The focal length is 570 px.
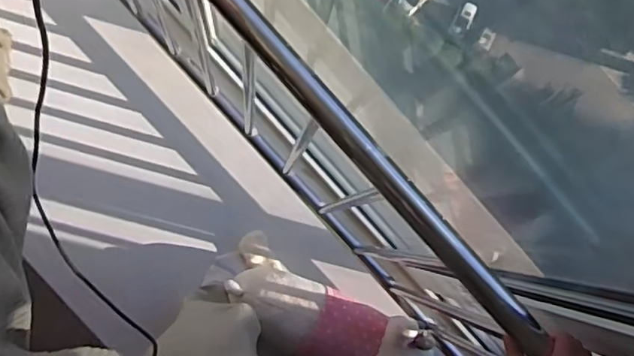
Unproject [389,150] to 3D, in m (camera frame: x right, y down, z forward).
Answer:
(0.191, -0.071, 1.510)

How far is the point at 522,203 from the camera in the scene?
4.363ft

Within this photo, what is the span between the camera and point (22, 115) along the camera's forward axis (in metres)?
1.201

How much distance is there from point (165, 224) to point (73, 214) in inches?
8.65

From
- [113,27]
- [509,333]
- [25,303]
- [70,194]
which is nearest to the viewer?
[25,303]

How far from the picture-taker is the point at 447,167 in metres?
1.463

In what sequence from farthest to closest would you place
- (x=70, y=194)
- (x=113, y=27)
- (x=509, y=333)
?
(x=113, y=27) > (x=70, y=194) > (x=509, y=333)

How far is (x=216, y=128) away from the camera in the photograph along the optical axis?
141.6cm

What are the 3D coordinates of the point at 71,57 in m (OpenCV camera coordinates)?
(-0.605, -0.296, 1.406)

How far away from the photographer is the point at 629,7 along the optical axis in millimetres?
360

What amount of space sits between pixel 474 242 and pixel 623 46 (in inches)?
43.33

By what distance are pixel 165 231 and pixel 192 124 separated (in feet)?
0.929

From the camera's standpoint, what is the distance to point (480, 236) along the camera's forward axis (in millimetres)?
1430

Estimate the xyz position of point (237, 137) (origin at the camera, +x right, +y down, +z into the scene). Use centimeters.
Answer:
(-19.9, -10.1, 141.8)

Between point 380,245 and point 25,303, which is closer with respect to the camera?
point 25,303

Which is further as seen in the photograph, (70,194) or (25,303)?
(70,194)

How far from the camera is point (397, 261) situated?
1413 mm

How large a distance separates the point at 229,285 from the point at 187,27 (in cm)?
60.3

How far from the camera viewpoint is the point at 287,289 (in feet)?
4.335

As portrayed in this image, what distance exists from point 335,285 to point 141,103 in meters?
0.682

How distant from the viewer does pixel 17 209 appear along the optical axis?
0.374 metres

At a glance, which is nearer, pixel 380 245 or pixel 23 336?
pixel 23 336

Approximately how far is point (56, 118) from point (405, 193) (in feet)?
3.092
